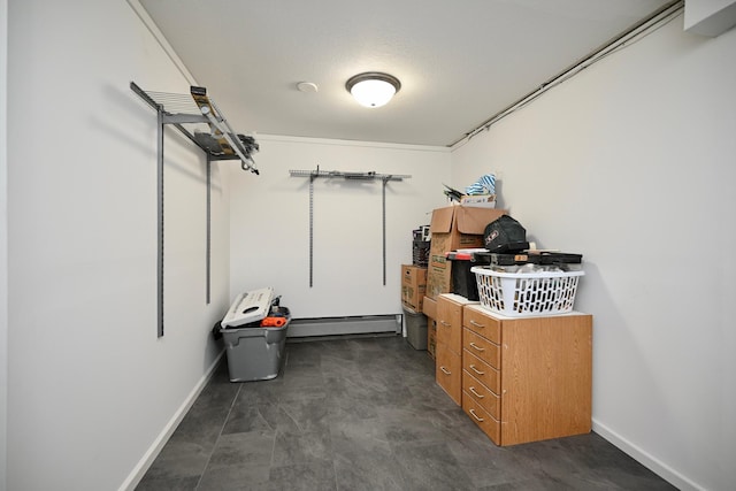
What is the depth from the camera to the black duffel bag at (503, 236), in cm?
205.5
